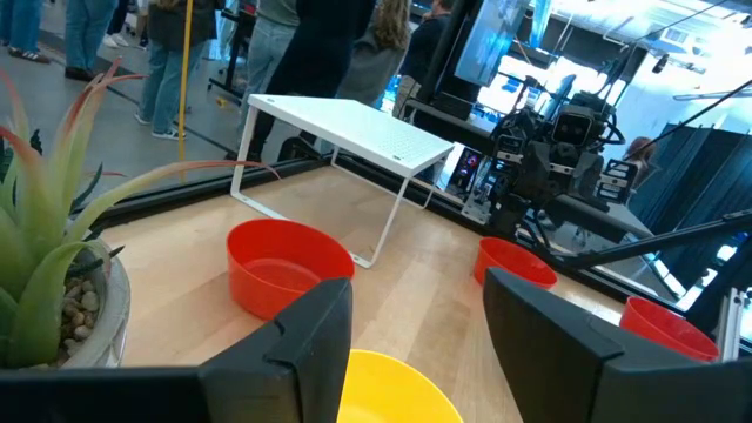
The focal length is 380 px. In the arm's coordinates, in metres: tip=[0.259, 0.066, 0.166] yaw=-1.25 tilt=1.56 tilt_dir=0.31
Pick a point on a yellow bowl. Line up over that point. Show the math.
Yellow bowl: pixel (390, 394)
Spot straight below the gripper: below the picture
Error right in the picture ~ 0.052 m
Error up in the picture ~ 0.108 m
Picture right, in the arm's axes = (cos(yaw), sin(yaw)) = (cos(-1.25), sin(-1.25)) = (0.315, -0.949)
Picture up, in the arm's axes = (-sin(yaw), cos(yaw)) = (0.949, 0.315)
Move = error right * picture right + error up * picture up = 0.052 * (0.315, -0.949) + 0.108 * (0.949, 0.315) = (0.119, -0.015) m
New position = tip + move = (0.259, 0.066) + (0.119, -0.015) = (0.378, 0.051) m
Distance to move = sqrt(0.119**2 + (-0.015)**2) = 0.120 m
Already lined up (within 0.02 m)? 0.120 >= 0.02, so no
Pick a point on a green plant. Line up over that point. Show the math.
Green plant: pixel (42, 242)
Spot straight below the gripper: below the picture
Error right in the picture ~ -0.143 m
Error up in the picture ~ 0.054 m
Picture right, in the arm's axes = (cos(yaw), sin(yaw)) = (cos(-1.25), sin(-1.25)) = (0.315, -0.949)
Picture up, in the arm's axes = (-sin(yaw), cos(yaw)) = (0.949, 0.315)
Move = error right * picture right + error up * picture up = -0.143 * (0.315, -0.949) + 0.054 * (0.949, 0.315) = (0.006, 0.153) m
New position = tip + move = (0.259, 0.066) + (0.006, 0.153) = (0.265, 0.219) m
Distance to move = sqrt(0.006**2 + 0.153**2) = 0.153 m
Already lined up (within 0.02 m)? 0.153 >= 0.02, so no
